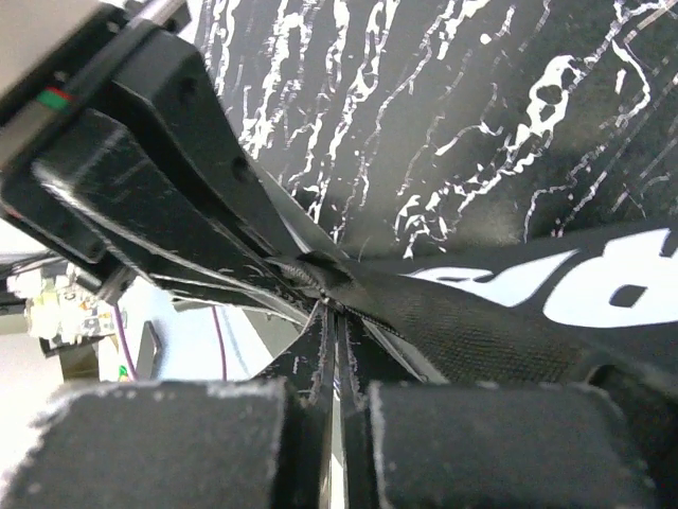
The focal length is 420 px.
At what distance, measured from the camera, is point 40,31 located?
9.8cm

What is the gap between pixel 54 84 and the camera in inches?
4.02

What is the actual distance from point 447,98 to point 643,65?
4.58 inches

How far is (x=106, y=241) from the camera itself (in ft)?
0.429

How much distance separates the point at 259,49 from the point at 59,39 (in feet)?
1.374

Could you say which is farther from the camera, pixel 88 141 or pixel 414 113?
pixel 414 113

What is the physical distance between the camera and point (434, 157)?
0.988 ft

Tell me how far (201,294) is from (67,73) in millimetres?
97

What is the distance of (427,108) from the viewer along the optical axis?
0.999 ft

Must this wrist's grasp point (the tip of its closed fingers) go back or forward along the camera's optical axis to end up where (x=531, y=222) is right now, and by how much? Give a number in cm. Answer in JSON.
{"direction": "forward", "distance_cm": 10.2}

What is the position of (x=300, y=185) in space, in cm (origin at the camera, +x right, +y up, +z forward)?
(-4.4, 7.5, 42.3)

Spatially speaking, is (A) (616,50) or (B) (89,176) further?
(A) (616,50)

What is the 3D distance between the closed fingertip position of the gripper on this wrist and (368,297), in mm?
22

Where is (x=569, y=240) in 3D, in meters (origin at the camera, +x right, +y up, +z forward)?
(0.126, 0.011, 0.230)

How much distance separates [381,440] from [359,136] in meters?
0.346

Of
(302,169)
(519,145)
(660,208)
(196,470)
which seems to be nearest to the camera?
(196,470)

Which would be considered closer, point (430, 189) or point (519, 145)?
point (519, 145)

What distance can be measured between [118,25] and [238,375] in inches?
18.48

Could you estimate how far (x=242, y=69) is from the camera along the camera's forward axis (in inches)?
19.89

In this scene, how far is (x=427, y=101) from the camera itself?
0.999ft

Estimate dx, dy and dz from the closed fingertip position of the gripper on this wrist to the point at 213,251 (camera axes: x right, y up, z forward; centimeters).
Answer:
(-4.2, 2.2, -1.0)

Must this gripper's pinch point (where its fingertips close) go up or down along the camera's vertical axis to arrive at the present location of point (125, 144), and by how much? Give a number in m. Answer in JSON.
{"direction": "up", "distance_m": 0.048}

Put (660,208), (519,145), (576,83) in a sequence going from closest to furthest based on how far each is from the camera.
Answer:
(660,208)
(576,83)
(519,145)

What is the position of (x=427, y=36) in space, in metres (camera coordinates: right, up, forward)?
(0.062, 0.163, 0.303)

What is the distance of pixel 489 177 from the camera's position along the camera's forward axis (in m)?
0.270

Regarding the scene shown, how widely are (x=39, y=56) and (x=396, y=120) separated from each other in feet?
0.862

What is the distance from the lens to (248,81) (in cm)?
49.3
